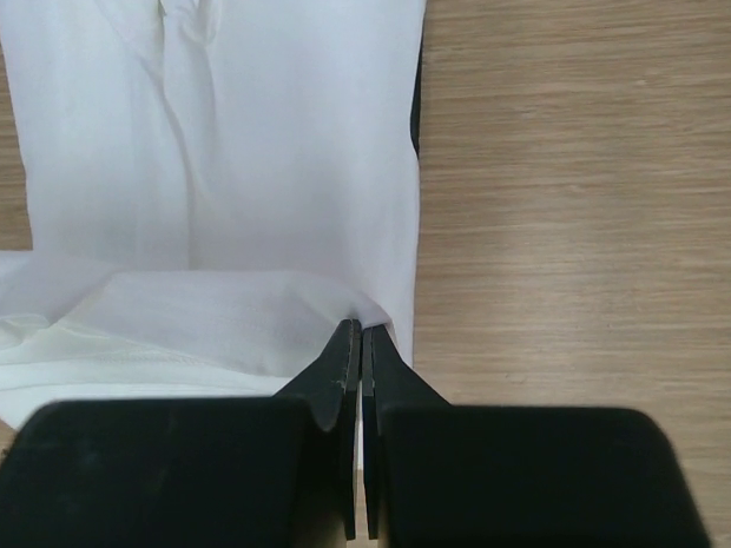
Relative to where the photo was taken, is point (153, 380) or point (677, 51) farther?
point (677, 51)

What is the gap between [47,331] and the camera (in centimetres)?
16.4

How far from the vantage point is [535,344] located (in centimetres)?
24.8

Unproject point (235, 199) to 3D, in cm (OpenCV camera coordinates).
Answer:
(-7.0, -4.0, 24.8)

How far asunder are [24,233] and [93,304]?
14.6cm

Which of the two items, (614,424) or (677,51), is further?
(677,51)

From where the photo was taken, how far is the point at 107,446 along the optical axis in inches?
1.29

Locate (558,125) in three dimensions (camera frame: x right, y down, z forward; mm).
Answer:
(96, -74, 229)

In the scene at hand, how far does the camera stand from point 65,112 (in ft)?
0.831

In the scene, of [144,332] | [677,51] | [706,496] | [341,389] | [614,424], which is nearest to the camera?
[614,424]

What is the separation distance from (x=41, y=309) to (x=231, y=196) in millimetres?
111

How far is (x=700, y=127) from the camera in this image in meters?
0.222

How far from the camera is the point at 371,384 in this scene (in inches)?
3.60

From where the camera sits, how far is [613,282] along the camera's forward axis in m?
0.238

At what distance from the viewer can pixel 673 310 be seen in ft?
0.778

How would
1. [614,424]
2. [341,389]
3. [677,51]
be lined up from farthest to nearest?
[677,51]
[341,389]
[614,424]

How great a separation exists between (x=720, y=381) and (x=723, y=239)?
76 mm

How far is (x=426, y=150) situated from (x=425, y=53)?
0.155 ft

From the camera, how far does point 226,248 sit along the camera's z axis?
0.252m

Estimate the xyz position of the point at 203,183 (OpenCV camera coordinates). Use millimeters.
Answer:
(-87, -49, 250)

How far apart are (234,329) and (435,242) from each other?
0.124 meters

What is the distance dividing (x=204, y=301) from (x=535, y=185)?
170mm

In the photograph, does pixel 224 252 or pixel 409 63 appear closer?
pixel 409 63
